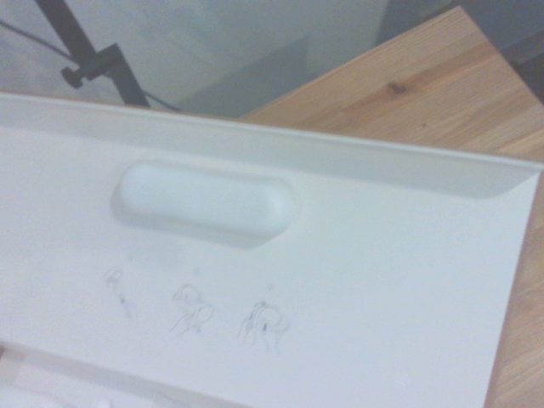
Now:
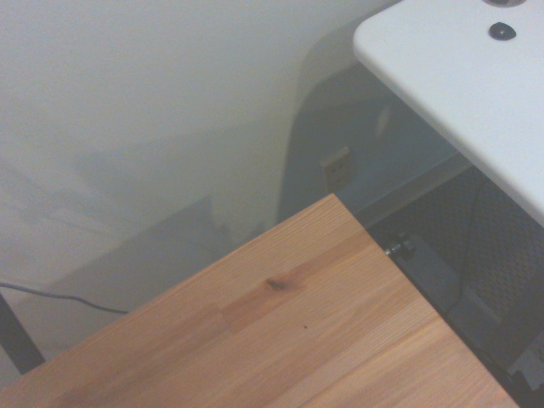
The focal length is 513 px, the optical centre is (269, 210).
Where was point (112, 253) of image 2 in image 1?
[214, 86]
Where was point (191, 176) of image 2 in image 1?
[295, 9]
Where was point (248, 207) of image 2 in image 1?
[342, 54]
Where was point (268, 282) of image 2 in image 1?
[390, 85]
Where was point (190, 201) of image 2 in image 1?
[290, 38]
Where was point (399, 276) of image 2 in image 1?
[520, 84]
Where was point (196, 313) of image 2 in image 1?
[321, 109]
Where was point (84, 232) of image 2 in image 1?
[193, 58]
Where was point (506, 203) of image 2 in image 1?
out of view
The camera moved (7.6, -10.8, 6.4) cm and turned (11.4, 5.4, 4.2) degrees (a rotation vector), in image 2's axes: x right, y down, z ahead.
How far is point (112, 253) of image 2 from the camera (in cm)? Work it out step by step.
Same point in image 1: (214, 86)
Lens distortion: small
Without the rotation = (214, 86) rotated by (-11.4, -5.4, -4.2) degrees = (161, 195)
Shift in y = 195 - 253 = -58 px
Pixels from centre = 195 - 210 = -15 px
Depth = (focal length * move down - pixels from centre * move ahead) / shift = (513 * (-10.8) - (-15) * 6.4) / (-58) = (-5540.4 - (-96)) / (-58) = -5444.4 / (-58) = 93.9 cm
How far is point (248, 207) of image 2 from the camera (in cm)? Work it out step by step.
Same point in image 1: (342, 54)
Lens distortion: small
Without the rotation = (342, 54) rotated by (-11.4, -5.4, -4.2) degrees = (284, 158)
Shift in y = 158 - 207 = -49 px
Pixels from centre = 158 - 210 = -52 px
Depth = (focal length * move down - pixels from centre * move ahead) / shift = (513 * (-10.8) - (-52) * 6.4) / (-49) = (-5540.4 - (-332.8)) / (-49) = -5207.6 / (-49) = 106.3 cm
